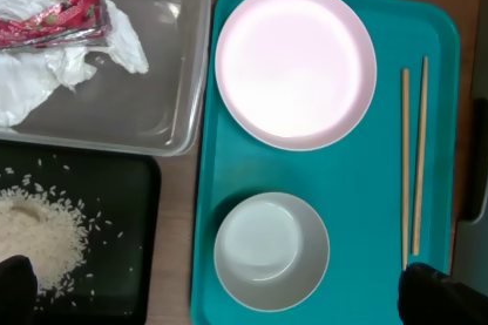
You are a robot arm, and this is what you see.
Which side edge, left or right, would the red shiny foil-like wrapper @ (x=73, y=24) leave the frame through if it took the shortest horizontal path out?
left

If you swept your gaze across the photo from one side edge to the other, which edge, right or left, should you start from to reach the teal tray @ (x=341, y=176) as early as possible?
right

